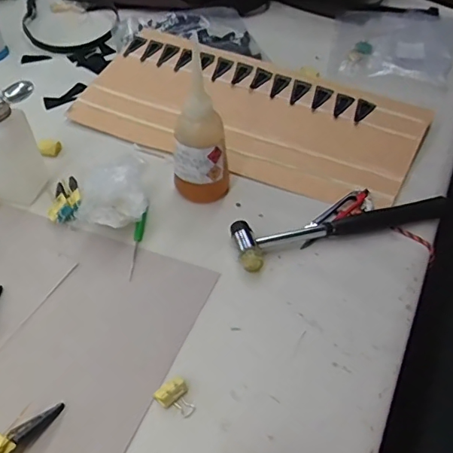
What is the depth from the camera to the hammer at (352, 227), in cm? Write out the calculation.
Edges: (240, 258), (446, 198)
Actual span across the view ≈ 24.2 cm
Apparent span = sqrt((446 - 240)^2 + (258 - 198)^2) = 215 px
Focal length ≈ 490 px
Distance from the camera = focal length * actual span / apparent span = 490 * 24.2 / 215 = 55.2 cm
